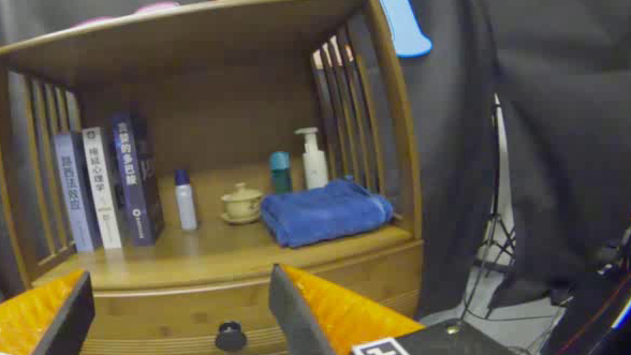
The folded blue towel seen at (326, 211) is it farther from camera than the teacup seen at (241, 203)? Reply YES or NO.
NO.
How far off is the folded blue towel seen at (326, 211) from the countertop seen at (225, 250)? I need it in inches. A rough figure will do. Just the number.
6
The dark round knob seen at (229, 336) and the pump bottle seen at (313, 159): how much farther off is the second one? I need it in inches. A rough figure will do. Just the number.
13
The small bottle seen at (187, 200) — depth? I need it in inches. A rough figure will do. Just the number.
25
